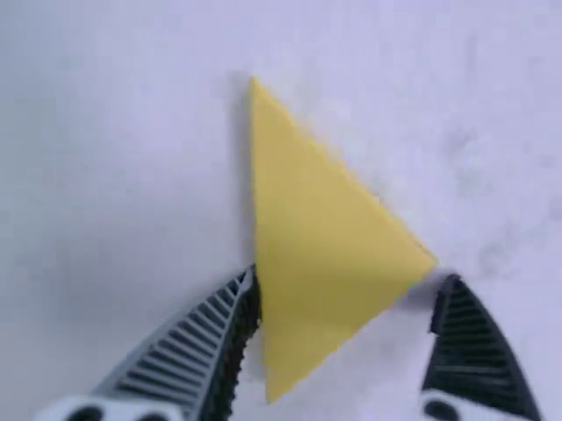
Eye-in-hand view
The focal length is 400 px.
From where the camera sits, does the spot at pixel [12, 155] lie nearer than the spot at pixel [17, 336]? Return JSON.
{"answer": true}
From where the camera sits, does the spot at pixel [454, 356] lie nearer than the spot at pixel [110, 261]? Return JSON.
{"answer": true}
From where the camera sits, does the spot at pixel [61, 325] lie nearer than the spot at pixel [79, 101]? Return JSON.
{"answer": false}
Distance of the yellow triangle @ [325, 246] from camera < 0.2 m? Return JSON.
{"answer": true}
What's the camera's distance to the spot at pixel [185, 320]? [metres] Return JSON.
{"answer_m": 0.096}
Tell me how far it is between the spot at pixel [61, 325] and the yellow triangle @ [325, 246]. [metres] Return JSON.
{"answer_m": 0.089}
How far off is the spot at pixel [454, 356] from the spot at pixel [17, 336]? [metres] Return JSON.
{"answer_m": 0.133}
